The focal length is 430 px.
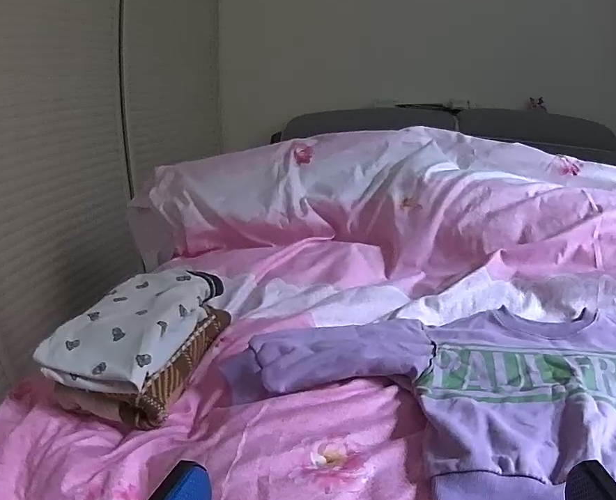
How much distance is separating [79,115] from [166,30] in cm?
76.7

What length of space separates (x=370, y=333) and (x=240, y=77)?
2.32 metres

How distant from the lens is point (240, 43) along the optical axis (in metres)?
2.42

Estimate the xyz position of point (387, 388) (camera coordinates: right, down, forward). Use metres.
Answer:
(0.089, 0.157, 0.464)

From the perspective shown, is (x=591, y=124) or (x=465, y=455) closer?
(x=465, y=455)

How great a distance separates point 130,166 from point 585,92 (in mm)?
2362

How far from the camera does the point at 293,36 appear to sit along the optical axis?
2343mm

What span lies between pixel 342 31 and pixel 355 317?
2146mm

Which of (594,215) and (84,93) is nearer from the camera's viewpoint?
(594,215)

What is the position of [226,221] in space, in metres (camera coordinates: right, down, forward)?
(-0.170, -0.062, 0.891)

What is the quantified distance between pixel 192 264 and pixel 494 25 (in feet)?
7.11

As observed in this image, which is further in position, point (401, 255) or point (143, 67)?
point (143, 67)

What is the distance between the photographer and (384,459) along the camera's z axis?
1.180 feet

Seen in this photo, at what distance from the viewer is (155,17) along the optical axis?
71.03 inches

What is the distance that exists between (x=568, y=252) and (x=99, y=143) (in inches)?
65.46

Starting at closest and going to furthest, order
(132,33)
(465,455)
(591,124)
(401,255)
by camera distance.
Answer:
(465,455) < (401,255) < (132,33) < (591,124)

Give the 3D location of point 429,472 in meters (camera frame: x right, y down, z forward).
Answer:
(0.101, 0.189, 0.321)

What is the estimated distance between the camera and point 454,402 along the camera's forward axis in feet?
1.31

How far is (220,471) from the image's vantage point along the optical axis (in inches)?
14.46

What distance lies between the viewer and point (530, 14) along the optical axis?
76.59 inches

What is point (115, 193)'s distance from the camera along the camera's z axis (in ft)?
5.53

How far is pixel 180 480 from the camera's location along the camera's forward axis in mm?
93

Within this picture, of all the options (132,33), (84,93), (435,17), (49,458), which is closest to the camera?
(49,458)
